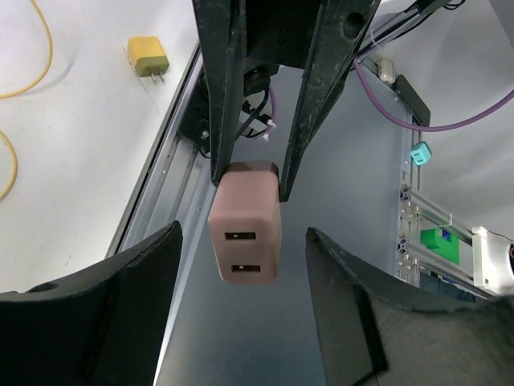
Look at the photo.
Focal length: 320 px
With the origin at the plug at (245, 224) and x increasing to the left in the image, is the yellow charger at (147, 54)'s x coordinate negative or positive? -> positive
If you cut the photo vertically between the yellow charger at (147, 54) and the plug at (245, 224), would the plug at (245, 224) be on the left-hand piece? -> no
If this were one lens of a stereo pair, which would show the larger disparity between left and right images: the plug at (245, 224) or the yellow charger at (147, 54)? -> the plug
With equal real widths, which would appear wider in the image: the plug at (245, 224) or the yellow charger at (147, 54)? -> the plug
